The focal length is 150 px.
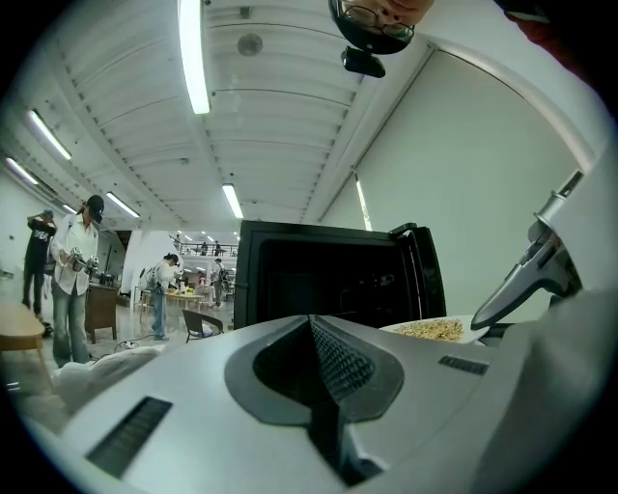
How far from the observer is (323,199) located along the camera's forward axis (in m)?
3.374

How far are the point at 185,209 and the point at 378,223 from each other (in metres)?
5.300

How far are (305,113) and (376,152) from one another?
119.0 centimetres

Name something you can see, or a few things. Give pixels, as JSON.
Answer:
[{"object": "plate", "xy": [429, 330]}]

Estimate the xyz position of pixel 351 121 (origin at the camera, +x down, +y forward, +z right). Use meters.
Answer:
(-1.831, 1.725, 0.643)

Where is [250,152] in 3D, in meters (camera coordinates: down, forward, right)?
(-1.660, 2.283, -1.032)

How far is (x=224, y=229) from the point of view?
4207 mm

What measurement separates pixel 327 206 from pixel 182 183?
12.073 feet

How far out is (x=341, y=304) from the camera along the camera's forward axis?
1.621 ft

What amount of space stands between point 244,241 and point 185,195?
4.529 meters

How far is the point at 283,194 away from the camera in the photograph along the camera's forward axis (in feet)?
11.481

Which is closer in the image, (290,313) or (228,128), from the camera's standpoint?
(290,313)

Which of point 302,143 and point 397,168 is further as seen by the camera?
point 302,143

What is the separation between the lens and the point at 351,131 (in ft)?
6.198

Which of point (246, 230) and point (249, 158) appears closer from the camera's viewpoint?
point (246, 230)

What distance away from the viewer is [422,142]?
1084 millimetres

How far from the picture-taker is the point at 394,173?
1.543m

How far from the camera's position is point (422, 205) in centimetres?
118.0
